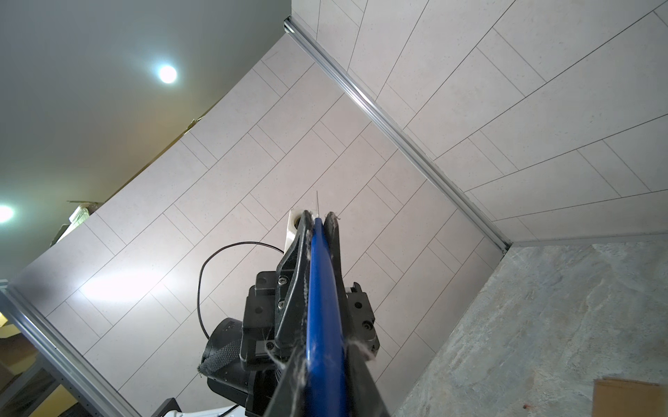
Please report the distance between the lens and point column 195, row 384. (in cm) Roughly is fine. Point column 195, row 384 sits about 63 centimetres away.
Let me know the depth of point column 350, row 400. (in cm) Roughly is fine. About 6 centimetres.
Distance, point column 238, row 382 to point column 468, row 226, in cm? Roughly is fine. Somewhere around 77 centimetres.
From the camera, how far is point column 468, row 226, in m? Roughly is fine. Roughly 0.75 metres from the viewpoint.
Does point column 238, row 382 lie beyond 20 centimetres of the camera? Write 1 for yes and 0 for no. 1
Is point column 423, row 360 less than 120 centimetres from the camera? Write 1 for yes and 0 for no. 1
